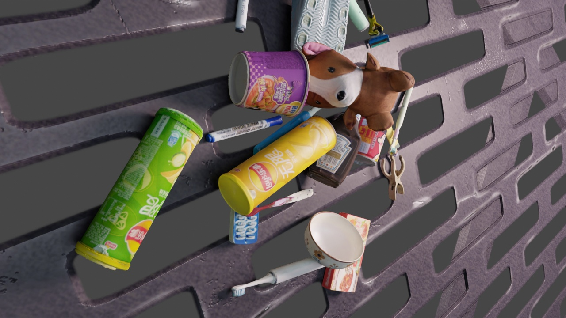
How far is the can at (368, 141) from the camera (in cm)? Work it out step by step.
Edges: (363, 117), (357, 163)
Real span across the view ≈ 9.4 cm
Span in the image = sqrt((363 - 357)^2 + (163 - 117)^2) = 46 px
Focal length ≈ 410 px
Depth = focal length * real span / span in the image = 410 * 9.4 / 46 = 83.8 cm
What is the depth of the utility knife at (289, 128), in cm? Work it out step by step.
Edges: (252, 150), (317, 107)
Real span across the view ≈ 14.0 cm
Span in the image = sqrt((317 - 252)^2 + (150 - 107)^2) = 78 px
Depth = focal length * real span / span in the image = 410 * 14.0 / 78 = 73.6 cm
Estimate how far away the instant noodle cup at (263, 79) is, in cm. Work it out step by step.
Edges: (228, 83), (308, 83)
Real span across the view ≈ 12.7 cm
Span in the image = 308 - 228 = 80 px
Depth = focal length * real span / span in the image = 410 * 12.7 / 80 = 65.1 cm
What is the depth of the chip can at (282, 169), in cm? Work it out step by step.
Edges: (224, 200), (333, 127)
Real span across the view ≈ 21.4 cm
Span in the image = sqrt((333 - 224)^2 + (200 - 127)^2) = 131 px
Depth = focal length * real span / span in the image = 410 * 21.4 / 131 = 67.0 cm
